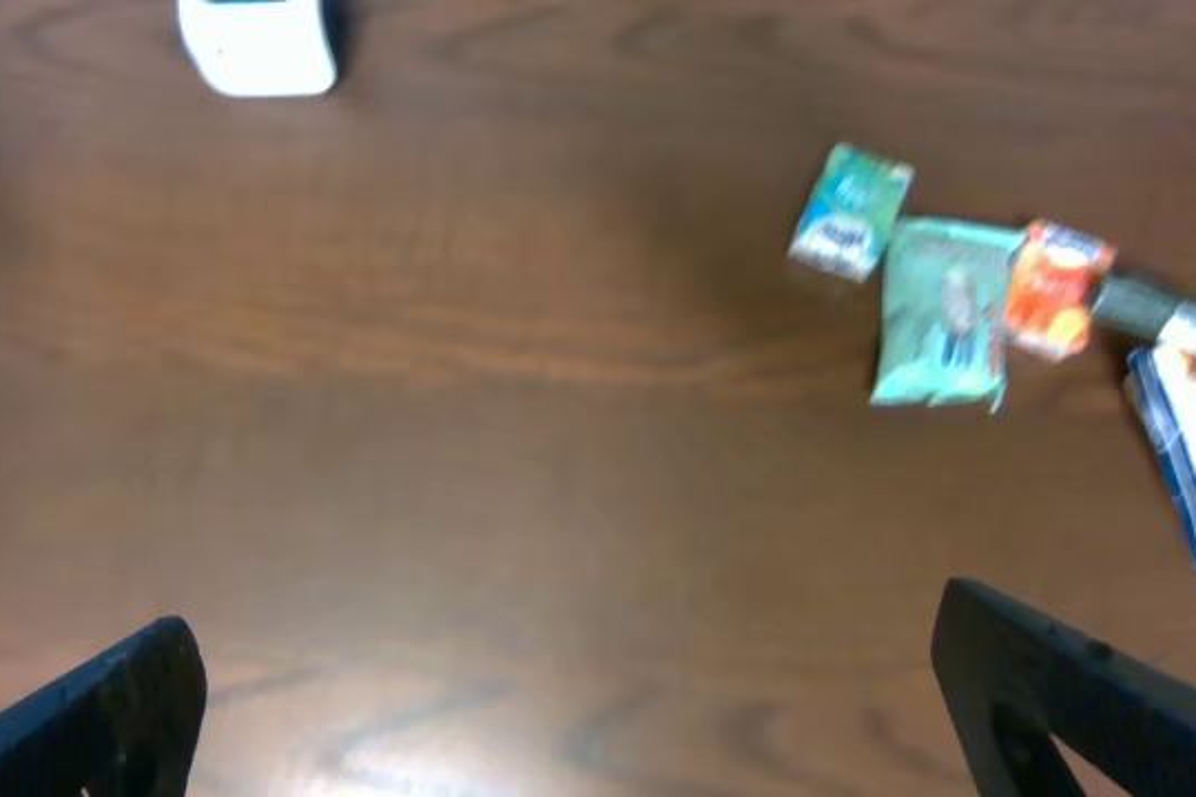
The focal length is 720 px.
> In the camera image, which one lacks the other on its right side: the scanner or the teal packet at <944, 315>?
The teal packet.
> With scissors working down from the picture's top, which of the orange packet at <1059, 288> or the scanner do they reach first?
The scanner.
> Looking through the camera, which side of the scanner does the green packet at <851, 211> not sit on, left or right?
Left.
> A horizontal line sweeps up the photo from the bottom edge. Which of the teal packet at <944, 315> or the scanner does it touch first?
The teal packet.
